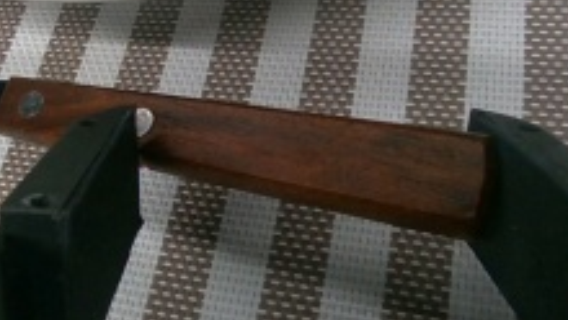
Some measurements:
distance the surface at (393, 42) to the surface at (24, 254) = 89 millimeters
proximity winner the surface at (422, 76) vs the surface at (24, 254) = The surface at (24, 254)
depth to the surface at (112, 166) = 79 millimeters
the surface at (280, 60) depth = 128 millimeters
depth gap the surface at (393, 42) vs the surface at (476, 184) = 44 millimeters
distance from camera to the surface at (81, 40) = 139 millimeters
